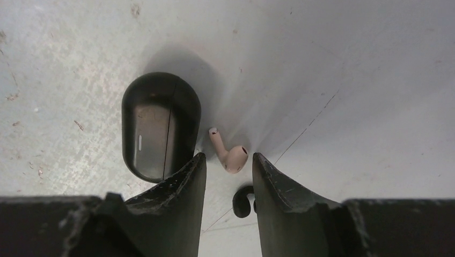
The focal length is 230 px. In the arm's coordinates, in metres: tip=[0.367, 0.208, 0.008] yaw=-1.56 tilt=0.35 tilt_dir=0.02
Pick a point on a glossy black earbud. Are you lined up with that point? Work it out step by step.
Glossy black earbud: pixel (241, 202)
Where the gripper would land: (228, 156)
Error right in the picture ≈ 0.009 m
Error up in the picture ≈ -0.036 m
Picture right, in the arm's axes = (cos(yaw), sin(yaw)) = (cos(-1.56), sin(-1.56)) = (0.011, -1.000)
Picture up, in the arm's axes = (-sin(yaw), cos(yaw)) = (1.000, 0.011)
Move = error right · picture right + error up · picture up = 0.009 · (0.011, -1.000) + (-0.036) · (1.000, 0.011) = (-0.036, -0.009) m
Goal = tip + move = (0.367, 0.208) + (-0.036, -0.009) = (0.331, 0.199) m
Length of the move = √((-0.036)² + (-0.009)²) = 0.037 m
Lined up (within 0.02 m)? 0.037 ≥ 0.02, so no
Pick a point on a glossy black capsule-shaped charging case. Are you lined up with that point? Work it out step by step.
Glossy black capsule-shaped charging case: pixel (160, 103)
Where the gripper would land: (228, 156)
Error right in the picture ≈ -0.030 m
Error up in the picture ≈ 0.048 m
Picture right, in the arm's axes = (cos(yaw), sin(yaw)) = (cos(-1.56), sin(-1.56)) = (0.011, -1.000)
Picture up, in the arm's axes = (-sin(yaw), cos(yaw)) = (1.000, 0.011)
Move = error right · picture right + error up · picture up = -0.030 · (0.011, -1.000) + 0.048 · (1.000, 0.011) = (0.048, 0.031) m
Goal = tip + move = (0.367, 0.208) + (0.048, 0.031) = (0.415, 0.239) m
Length of the move = √(0.048² + 0.031²) = 0.057 m
Lined up (within 0.02 m)? 0.057 ≥ 0.02, so no
